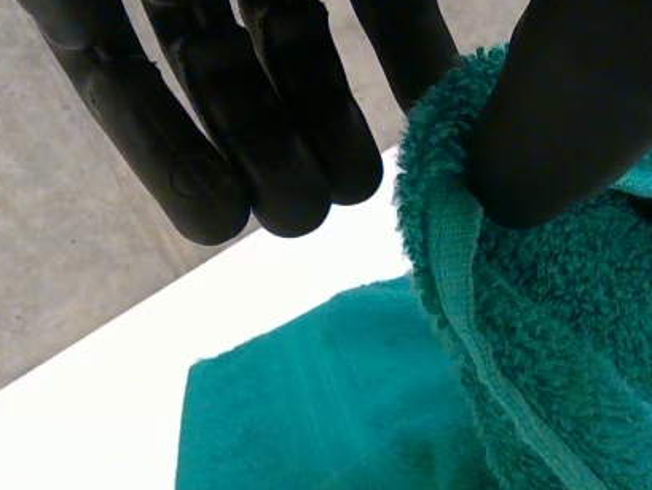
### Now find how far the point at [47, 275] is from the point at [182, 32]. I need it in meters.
0.548 meters.

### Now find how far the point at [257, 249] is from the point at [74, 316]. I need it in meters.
0.191 meters.

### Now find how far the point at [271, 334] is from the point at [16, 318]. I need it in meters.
0.321 meters.

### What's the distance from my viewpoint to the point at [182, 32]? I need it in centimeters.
12.7 centimeters.

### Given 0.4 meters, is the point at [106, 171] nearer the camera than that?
No.

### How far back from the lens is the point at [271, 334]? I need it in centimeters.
41.3 centimeters.

